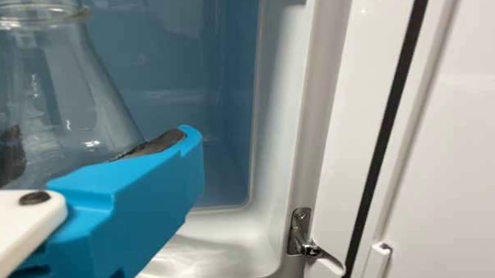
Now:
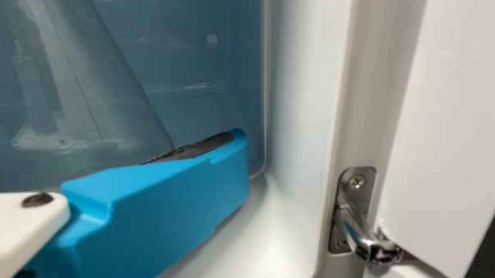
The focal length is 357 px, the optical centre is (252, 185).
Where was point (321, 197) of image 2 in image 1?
[283, 222]
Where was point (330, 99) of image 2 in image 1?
[288, 173]
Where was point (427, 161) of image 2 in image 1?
[329, 206]
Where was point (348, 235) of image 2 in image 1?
[297, 243]
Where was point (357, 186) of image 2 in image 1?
[302, 217]
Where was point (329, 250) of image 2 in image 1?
[287, 252]
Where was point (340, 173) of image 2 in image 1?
[294, 209]
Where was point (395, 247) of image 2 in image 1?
[318, 248]
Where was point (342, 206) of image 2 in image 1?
[294, 227]
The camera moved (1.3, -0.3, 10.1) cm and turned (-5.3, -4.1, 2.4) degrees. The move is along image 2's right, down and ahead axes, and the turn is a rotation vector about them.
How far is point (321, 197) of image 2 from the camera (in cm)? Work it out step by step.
In image 1: (283, 222)
Lens distortion: small
Corrected for the turn = (283, 222) rotated by (5.3, 4.1, -2.4) degrees = (310, 187)
Disparity in x = 310 − 321 = -11 px
Pixels from centre = 310 − 252 = 58 px
Depth = (focal length × move right − pixels from centre × move ahead) ÷ disparity = (357 × 1.3 − 58 × 10.1) ÷ (-11) = (464.1 − 585.8) ÷ (-11) = -121.7 ÷ (-11) = 11.1 cm
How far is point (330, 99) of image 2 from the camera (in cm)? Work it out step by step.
In image 1: (288, 173)
Lens distortion: small
Corrected for the turn = (288, 173) rotated by (5.3, 4.1, -2.4) degrees = (313, 137)
Disparity in y = 137 − 99 = 38 px
Pixels from centre = 137 − 185 = -48 px
Depth = (focal length × move down − pixels from centre × move ahead) ÷ disparity = (357 × (-0.3) − (-48) × 10.1) ÷ 38 = (-107.1 − (-484.8)) ÷ 38 = 377.7 ÷ 38 = 9.9 cm
